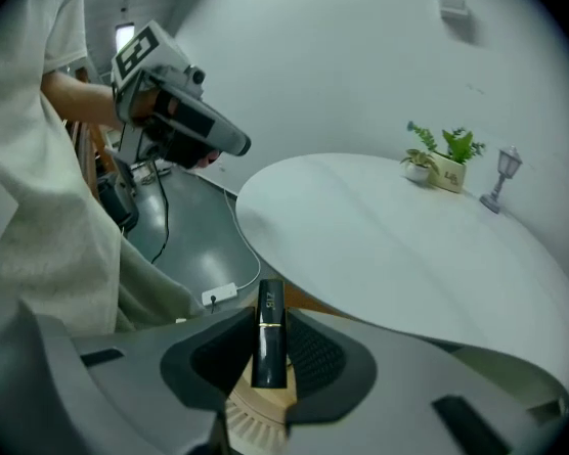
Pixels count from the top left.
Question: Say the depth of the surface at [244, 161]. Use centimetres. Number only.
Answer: 126

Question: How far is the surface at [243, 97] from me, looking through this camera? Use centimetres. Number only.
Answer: 88

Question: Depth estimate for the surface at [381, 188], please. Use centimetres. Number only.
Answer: 30

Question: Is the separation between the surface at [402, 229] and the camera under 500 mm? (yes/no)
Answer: Yes

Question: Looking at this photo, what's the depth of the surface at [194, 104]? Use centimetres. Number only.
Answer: 10

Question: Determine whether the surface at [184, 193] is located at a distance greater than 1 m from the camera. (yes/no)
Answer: Yes

